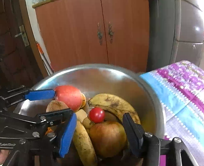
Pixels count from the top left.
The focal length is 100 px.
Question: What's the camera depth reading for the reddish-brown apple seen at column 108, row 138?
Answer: 133 millimeters.

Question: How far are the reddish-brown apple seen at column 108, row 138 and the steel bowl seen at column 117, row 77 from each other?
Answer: 145 millimeters.

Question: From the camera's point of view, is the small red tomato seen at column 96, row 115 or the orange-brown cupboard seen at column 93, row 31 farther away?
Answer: The orange-brown cupboard.

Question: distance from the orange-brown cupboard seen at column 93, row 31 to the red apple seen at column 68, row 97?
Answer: 560 millimeters.

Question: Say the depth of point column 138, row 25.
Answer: 685 millimeters.

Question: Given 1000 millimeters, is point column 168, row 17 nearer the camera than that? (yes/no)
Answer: Yes.

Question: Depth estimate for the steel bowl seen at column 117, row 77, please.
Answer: 243 millimeters.

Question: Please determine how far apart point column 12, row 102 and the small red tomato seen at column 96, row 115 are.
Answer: 146 millimeters.

